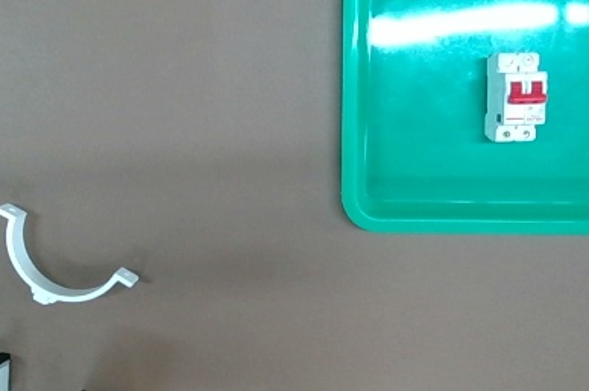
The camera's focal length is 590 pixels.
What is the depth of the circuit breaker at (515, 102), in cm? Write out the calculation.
Actual size ≈ 7.5 cm
Edge pixels: (515, 140), (517, 54)
Size in the image = √((517 - 515)² + (140 - 54)²) = 86 px
Distance from the camera = focal length · actual size / size in the image = 590 · 7.5 / 86 = 51.5 cm
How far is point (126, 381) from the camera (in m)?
0.64
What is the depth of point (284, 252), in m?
0.60
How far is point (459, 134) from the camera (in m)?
0.57
